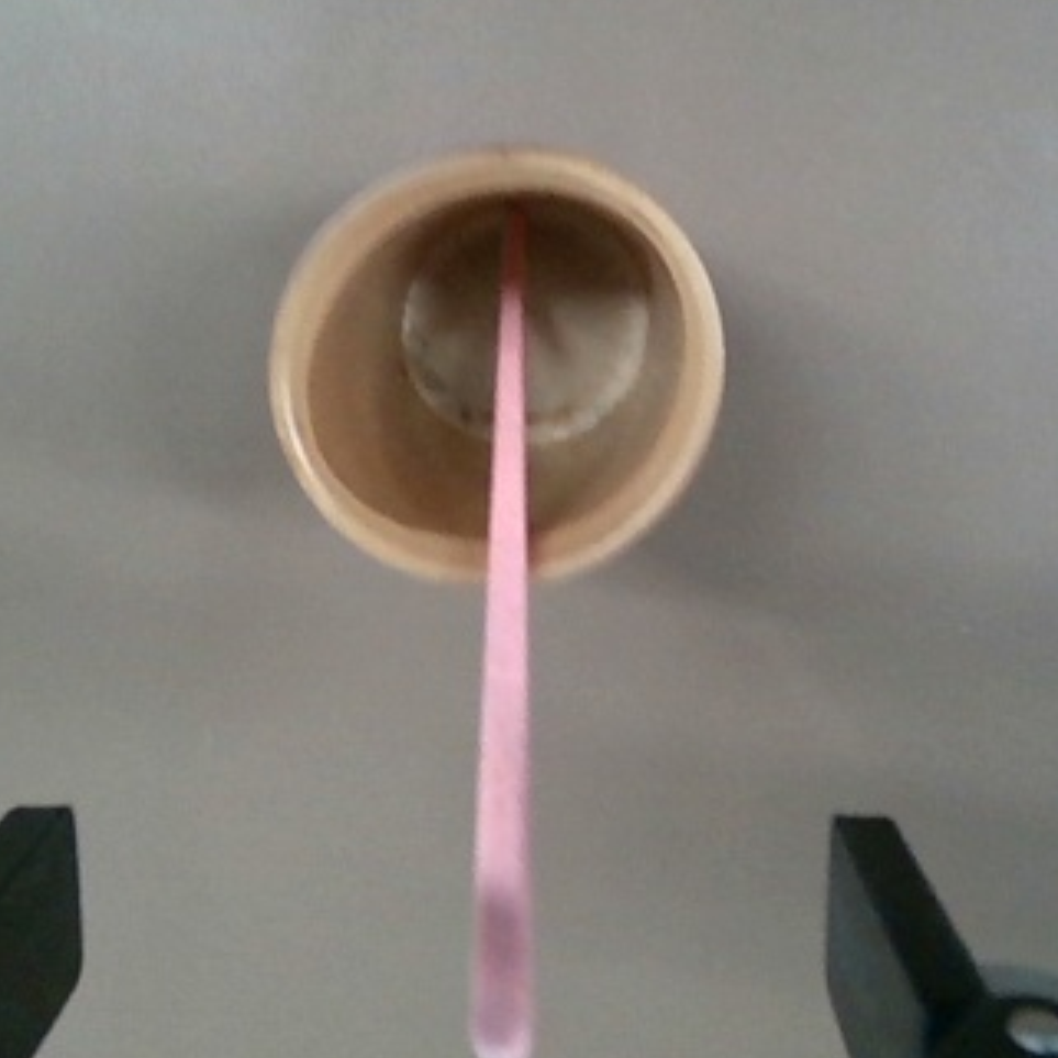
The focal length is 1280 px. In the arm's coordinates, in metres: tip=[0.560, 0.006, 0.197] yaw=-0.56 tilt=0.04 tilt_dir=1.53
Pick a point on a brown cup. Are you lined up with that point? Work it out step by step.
Brown cup: pixel (383, 347)
Going straight down, the gripper lands at: (475, 781)
Gap right in the picture ≈ -0.032 m
Gap up in the picture ≈ 0.055 m
Picture right, in the arm's axes = (cos(yaw), sin(yaw)) = (cos(-0.56), sin(-0.56)) = (0.847, -0.531)
Picture up, in the arm's axes = (-sin(yaw), cos(yaw)) = (0.531, 0.847)
Move = gap right × picture right + gap up × picture up = -0.032 × (0.847, -0.531) + 0.055 × (0.531, 0.847) = (0.002, 0.064) m
Goal = tip + move = (0.560, 0.006) + (0.002, 0.064) = (0.562, 0.070) m
Length of the move = √(0.002² + 0.064²) = 0.064 m
Lined up (within 0.02 m)? 0.064 ≥ 0.02, so no
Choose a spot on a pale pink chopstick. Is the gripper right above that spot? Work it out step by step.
Pale pink chopstick: pixel (499, 990)
Going straight down, the gripper lands at: (475, 781)
Gap right in the picture ≈ 0.004 m
Gap up in the picture ≈ -0.018 m
Picture right, in the arm's axes = (cos(yaw), sin(yaw)) = (cos(-0.56), sin(-0.56)) = (0.847, -0.531)
Picture up, in the arm's axes = (-sin(yaw), cos(yaw)) = (0.531, 0.847)
Move = gap right × picture right + gap up × picture up = 0.004 × (0.847, -0.531) + (-0.018) × (0.531, 0.847) = (-0.006, -0.017) m
Goal = tip + move = (0.560, 0.006) + (-0.006, -0.017) = (0.554, -0.011) m
Length of the move = √((-0.006)² + (-0.017)²) = 0.018 m
Lined up (within 0.02 m)? 0.018 < 0.02, so yes
